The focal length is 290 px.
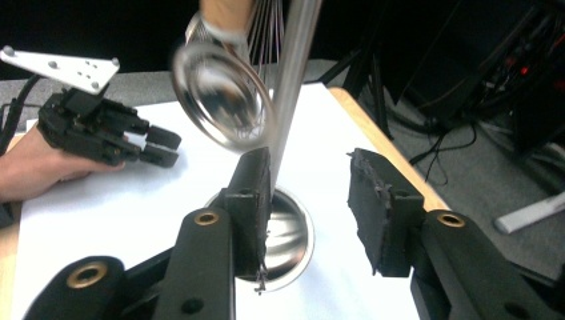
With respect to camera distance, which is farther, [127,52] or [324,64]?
[324,64]

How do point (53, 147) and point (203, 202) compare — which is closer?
point (53, 147)

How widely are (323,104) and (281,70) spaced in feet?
1.21

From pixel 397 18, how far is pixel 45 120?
4.689 ft

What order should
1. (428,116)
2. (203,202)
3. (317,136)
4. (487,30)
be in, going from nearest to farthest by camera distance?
(203,202)
(317,136)
(487,30)
(428,116)

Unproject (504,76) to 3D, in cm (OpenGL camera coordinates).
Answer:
(112.8, 42.4, -145.1)

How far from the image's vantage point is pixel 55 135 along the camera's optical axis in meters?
0.29

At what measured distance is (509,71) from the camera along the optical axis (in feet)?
4.83

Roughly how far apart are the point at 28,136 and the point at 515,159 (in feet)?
6.51

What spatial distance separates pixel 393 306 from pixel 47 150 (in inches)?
16.52

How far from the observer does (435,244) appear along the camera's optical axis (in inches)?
2.48

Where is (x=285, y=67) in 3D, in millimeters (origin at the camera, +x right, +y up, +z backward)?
(3, 61, -189)

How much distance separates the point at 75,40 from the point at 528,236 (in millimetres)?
1950

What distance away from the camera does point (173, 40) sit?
3.799 ft

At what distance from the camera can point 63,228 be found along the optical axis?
0.32 metres

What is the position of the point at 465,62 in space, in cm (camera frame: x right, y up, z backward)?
(83.3, 44.5, -129.6)

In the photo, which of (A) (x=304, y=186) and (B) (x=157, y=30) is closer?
(A) (x=304, y=186)

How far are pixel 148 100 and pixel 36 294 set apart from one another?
1.15 metres

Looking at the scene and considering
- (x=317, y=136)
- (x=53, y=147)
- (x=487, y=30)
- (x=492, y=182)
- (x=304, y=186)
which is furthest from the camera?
(x=492, y=182)

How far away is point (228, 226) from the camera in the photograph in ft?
0.22

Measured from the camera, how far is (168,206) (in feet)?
1.19

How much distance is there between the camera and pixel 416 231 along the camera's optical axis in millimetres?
73

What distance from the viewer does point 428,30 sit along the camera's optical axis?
1.23m
